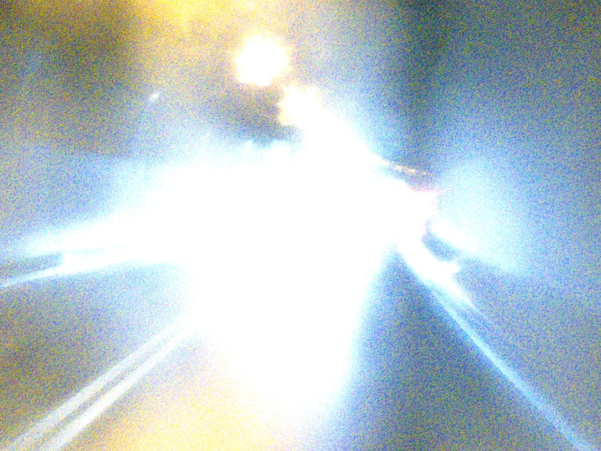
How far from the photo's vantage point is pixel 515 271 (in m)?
17.4

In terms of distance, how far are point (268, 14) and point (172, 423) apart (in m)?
13.2

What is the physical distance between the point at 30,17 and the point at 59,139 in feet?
16.8

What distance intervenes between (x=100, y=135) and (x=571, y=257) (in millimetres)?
16323

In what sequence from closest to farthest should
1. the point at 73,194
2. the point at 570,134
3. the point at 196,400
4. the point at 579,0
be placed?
1. the point at 196,400
2. the point at 579,0
3. the point at 570,134
4. the point at 73,194

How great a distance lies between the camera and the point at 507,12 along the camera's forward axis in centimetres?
1594

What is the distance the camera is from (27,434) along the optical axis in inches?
239

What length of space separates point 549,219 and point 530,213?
1.72 m

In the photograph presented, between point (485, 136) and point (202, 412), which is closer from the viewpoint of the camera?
point (202, 412)

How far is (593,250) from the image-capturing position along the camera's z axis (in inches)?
477

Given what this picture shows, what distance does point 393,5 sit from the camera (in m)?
17.6

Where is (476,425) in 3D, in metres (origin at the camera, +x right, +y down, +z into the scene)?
(1.24, 1.34, 6.57)

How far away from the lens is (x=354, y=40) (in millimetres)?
21622

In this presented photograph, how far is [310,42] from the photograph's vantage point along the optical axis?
22.3 m

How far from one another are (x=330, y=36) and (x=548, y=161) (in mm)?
7513

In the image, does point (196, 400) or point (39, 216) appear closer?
point (196, 400)

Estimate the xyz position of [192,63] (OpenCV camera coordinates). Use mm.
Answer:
(-2910, -4193, 25395)

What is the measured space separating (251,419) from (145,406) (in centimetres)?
99

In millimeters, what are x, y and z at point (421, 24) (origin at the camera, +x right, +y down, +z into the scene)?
(2541, -4003, 19364)

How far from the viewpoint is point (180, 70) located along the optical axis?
85.0ft

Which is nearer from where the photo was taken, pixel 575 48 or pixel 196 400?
pixel 196 400

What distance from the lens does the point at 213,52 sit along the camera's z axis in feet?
77.2

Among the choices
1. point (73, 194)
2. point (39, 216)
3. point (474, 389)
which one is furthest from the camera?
point (73, 194)
